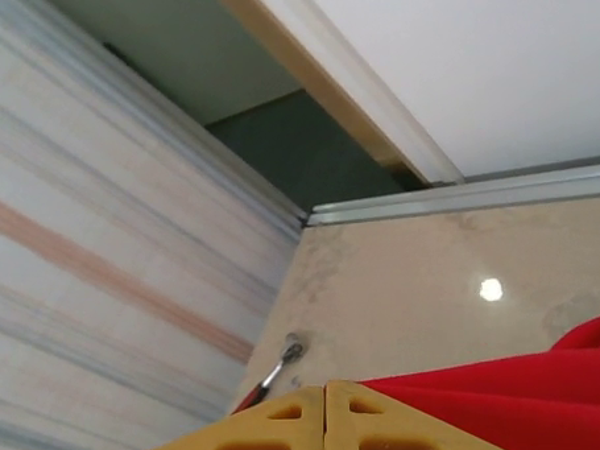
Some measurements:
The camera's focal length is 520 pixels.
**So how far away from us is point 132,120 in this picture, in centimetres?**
78.2 centimetres.

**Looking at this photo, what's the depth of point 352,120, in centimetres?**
It's 77.0 centimetres away.

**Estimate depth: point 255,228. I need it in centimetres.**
Estimated at 91.3 centimetres.

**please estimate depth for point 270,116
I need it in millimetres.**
It's roughly 3301 millimetres from the lens.

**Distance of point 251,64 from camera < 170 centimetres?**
no

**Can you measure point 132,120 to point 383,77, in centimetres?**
That's roughly 37.6 centimetres.

